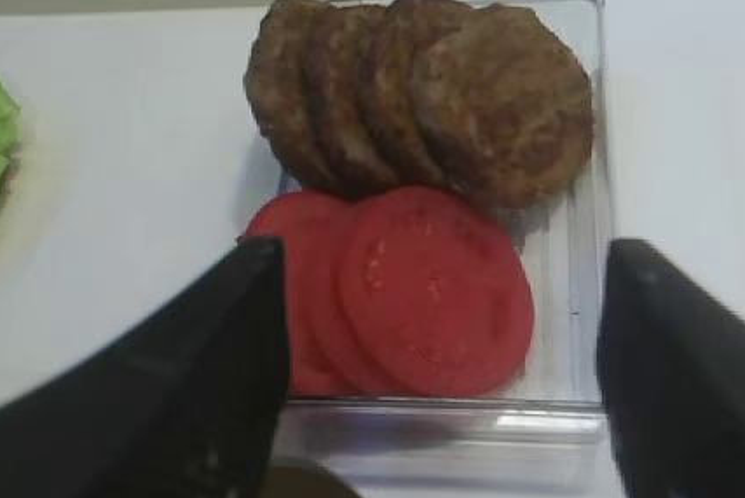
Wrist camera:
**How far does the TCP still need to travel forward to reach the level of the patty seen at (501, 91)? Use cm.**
roughly 23.6 cm

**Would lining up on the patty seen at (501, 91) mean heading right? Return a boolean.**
true

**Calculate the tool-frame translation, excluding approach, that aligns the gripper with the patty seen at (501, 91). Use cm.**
right: 2.5 cm; down: 5.1 cm

